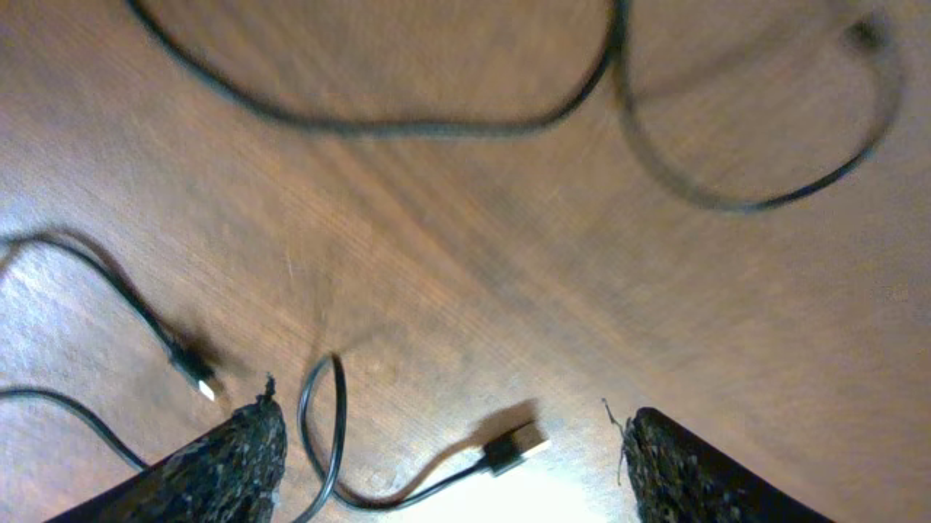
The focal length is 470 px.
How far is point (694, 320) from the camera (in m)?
0.220
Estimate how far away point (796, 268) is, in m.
0.223
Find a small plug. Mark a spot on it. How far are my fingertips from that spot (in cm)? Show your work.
Where the fingertips would meet: at (462, 429), depth ≈ 9.5 cm
Small plug: at (521, 442), depth ≈ 21.9 cm
Ahead = object depth - fingertip depth = 21.9 - 9.5 = 12.4 cm
Right of the fingertips ≈ 2.6 cm
Down from the fingertips ≈ 5.0 cm
Total distance = sqrt(ahead^2 + right^2 + down^2) = sqrt(12.4^2 + 2.6^2 + 5.0^2) = 13.6 cm
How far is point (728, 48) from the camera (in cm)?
19.8
